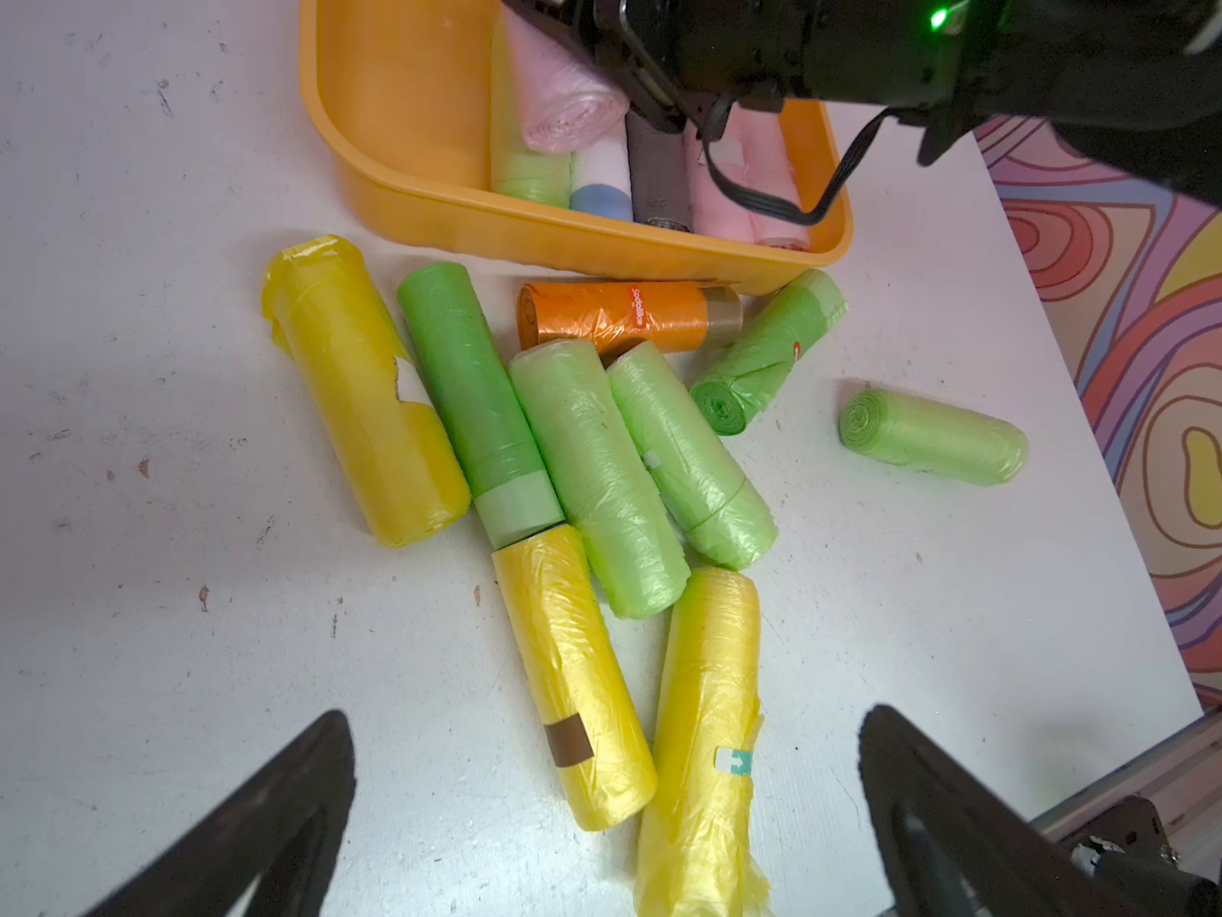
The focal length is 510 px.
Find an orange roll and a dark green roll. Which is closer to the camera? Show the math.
Orange roll: at (619, 314), depth ≈ 30.9 cm
Dark green roll: at (469, 380), depth ≈ 26.7 cm
Depths: 26.7 < 30.9
Answer: dark green roll
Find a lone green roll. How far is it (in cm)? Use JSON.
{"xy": [932, 436], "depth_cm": 38.2}
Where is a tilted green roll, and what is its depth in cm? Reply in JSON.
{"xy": [768, 350], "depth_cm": 34.3}
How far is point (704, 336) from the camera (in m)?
0.339
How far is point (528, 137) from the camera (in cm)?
26.5
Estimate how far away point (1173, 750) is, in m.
0.448
